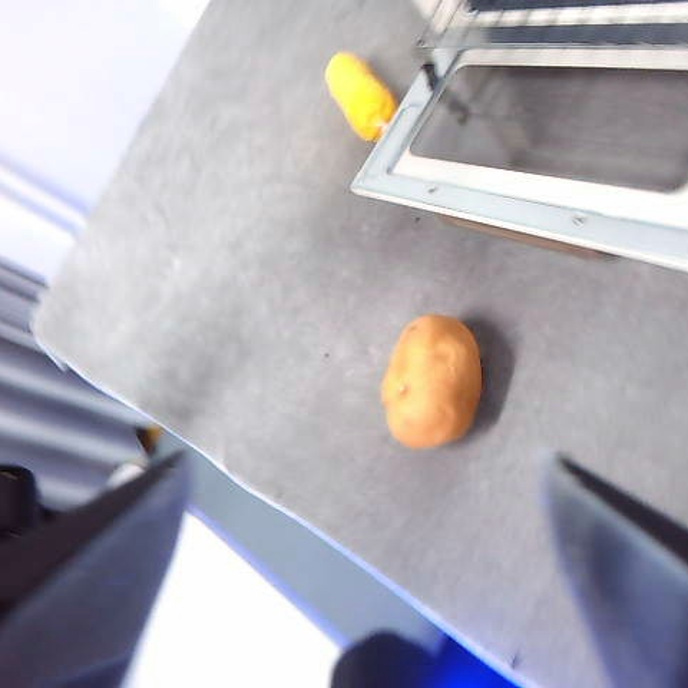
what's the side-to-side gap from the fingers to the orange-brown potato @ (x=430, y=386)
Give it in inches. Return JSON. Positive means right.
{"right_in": 1.3}

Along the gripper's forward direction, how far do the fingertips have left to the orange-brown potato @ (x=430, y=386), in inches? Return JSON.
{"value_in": 9.8}

